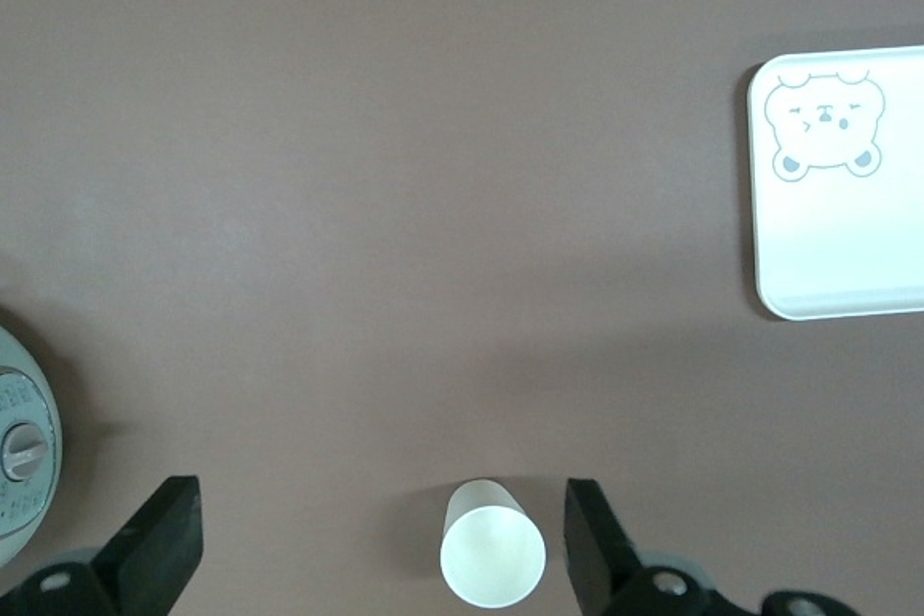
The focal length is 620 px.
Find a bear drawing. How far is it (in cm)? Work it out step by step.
Pixel: (822, 115)
Endpoints: (774, 130), (876, 123)
Size in pixels = √((876 - 774)² + (130 - 123)²) = 102 px
Actual size ≈ 8.8 cm
Distance from the camera = focal length × actual size / size in pixels = 620 × 8.8 / 102 = 53.5 cm
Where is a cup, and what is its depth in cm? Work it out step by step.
Pixel: (492, 546)
Endpoints: (442, 543), (543, 543)
Size in pixels = 543 - 442 = 101 px
Actual size ≈ 7.1 cm
Distance from the camera = focal length × actual size / size in pixels = 620 × 7.1 / 101 = 43.6 cm
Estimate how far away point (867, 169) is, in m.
0.52
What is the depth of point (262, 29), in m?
0.51
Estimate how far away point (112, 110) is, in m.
0.52
